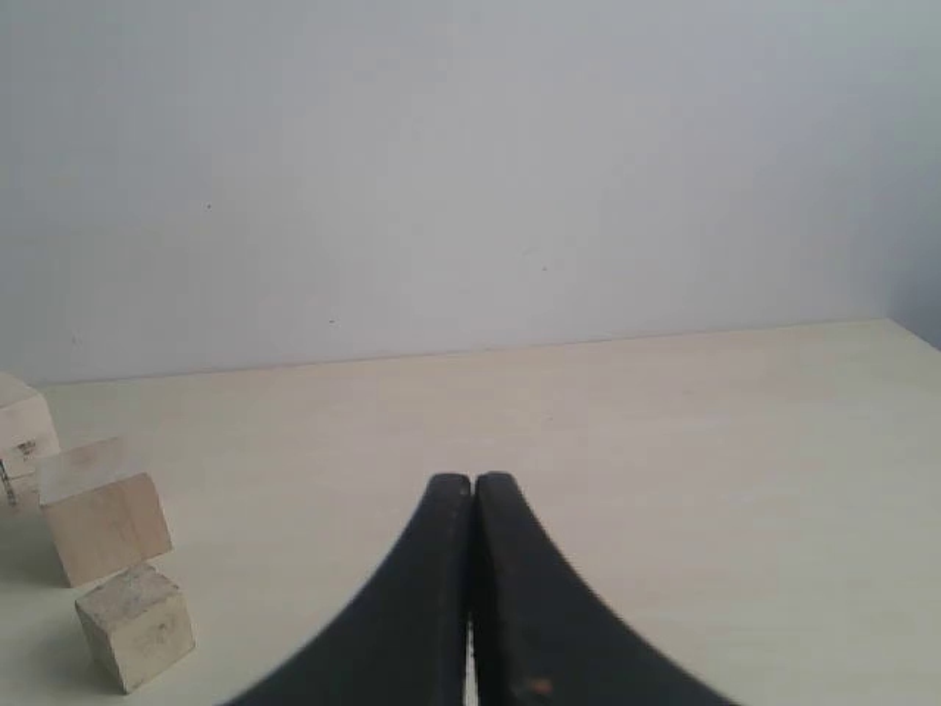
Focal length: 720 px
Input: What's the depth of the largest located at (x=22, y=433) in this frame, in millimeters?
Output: 544 mm.
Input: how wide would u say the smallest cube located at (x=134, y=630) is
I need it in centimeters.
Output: 5.3 cm.
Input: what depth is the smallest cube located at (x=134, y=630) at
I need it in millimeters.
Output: 358 mm.
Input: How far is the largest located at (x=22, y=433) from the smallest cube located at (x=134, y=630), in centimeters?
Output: 26.0 cm.
